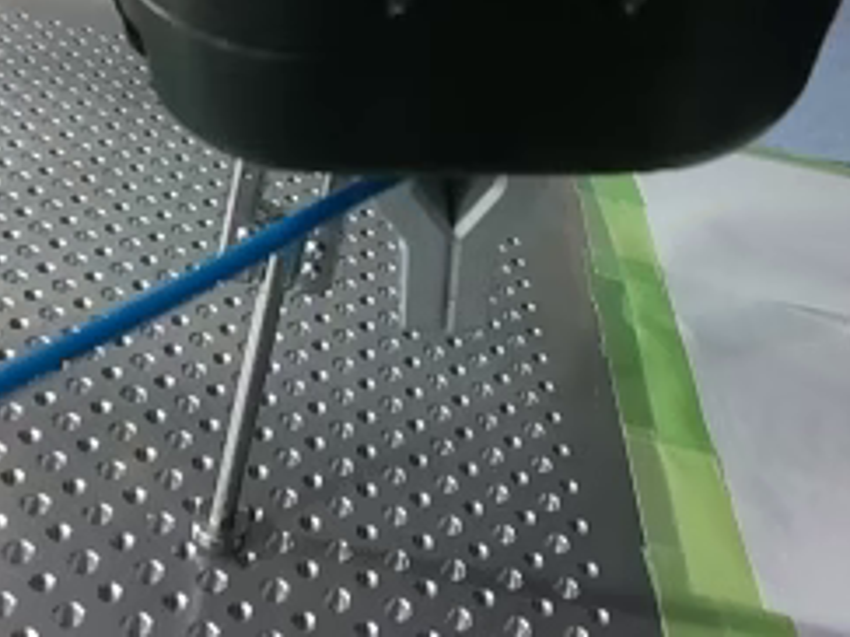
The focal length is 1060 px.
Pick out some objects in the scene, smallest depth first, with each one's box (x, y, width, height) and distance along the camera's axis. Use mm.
1. metal rod: [206, 256, 88, 297]; 343 mm
2. green tape: [581, 178, 213, 459]; 387 mm

